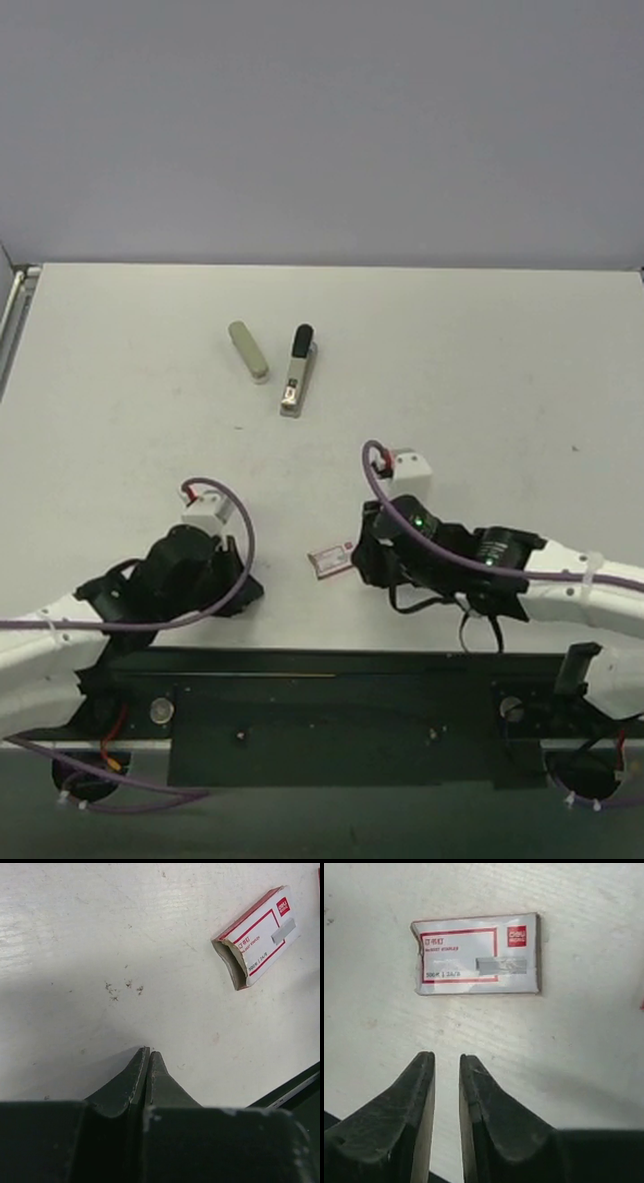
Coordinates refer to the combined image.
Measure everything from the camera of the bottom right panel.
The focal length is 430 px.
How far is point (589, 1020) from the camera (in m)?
0.21
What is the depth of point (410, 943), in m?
0.24
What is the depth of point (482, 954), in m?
0.22
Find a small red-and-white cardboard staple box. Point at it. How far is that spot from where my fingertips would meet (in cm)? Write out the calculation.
Where the fingertips would meet: at (446, 1062), depth ≈ 14.9 cm
Small red-and-white cardboard staple box: at (478, 954), depth ≈ 22.2 cm
Forward = object depth - fingertip depth = 22.2 - 14.9 = 7.3 cm
Right of the fingertips ≈ 1.5 cm
Down from the fingertips ≈ -4.6 cm
Total distance = √(forward² + right² + down²) = √(7.3² + 1.5² + (-4.6)²) = 8.8 cm
